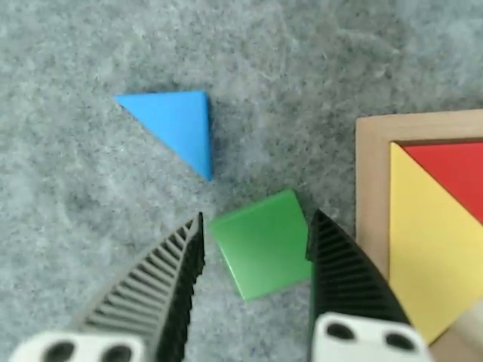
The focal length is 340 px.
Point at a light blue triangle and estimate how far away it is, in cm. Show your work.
Position in the image: (177, 124)
Opposite edges: (161, 139), (204, 91)
Apparent span = √((204 - 161)² + (139 - 91)²) = 64 px
Real span ≈ 2.2 cm
Depth = focal length · real span / apparent span = 340 · 2.2 / 64 = 11.7 cm
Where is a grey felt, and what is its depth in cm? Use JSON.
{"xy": [76, 45], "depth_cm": 11.9}
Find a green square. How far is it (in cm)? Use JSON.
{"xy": [266, 253], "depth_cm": 12.3}
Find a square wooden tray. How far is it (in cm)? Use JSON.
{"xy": [370, 189], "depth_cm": 11.5}
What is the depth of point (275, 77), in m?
0.117
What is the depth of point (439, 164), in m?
0.111
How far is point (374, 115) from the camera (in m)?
0.118
